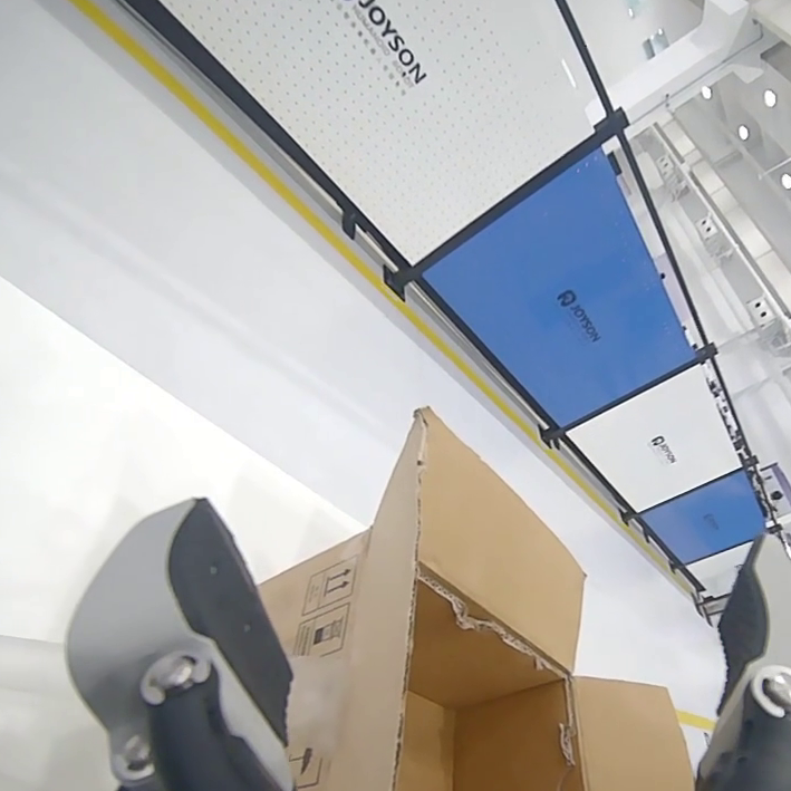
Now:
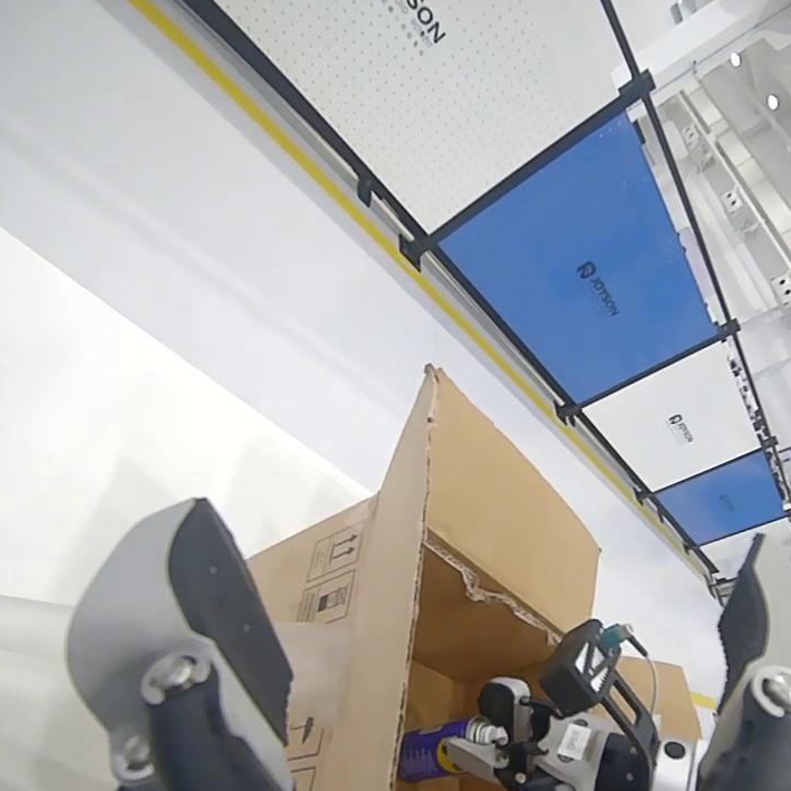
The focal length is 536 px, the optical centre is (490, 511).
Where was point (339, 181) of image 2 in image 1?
[324, 215]
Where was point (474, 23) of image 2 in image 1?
[454, 65]
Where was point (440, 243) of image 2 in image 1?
[423, 274]
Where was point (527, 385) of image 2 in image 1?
[511, 410]
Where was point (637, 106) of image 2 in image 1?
[612, 141]
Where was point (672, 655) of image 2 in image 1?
[658, 676]
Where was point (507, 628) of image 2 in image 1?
[496, 655]
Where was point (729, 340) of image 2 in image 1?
[707, 363]
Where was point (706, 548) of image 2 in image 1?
[692, 567]
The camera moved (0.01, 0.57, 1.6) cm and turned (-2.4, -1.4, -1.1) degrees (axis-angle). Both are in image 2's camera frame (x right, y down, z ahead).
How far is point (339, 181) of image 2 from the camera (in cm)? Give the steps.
Match in image 1: (324, 215)
Lens distortion: too large to triangulate
Depth by eye ≈ 207.2 cm
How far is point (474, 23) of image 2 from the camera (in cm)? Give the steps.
Match in image 1: (454, 65)
Lens distortion: too large to triangulate
Depth by eye ≈ 169.6 cm
